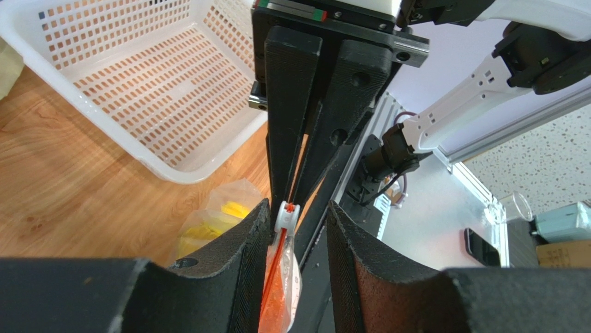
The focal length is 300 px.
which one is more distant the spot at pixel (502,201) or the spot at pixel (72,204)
the spot at pixel (502,201)
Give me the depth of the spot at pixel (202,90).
506 millimeters
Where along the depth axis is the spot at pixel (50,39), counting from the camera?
348 millimeters
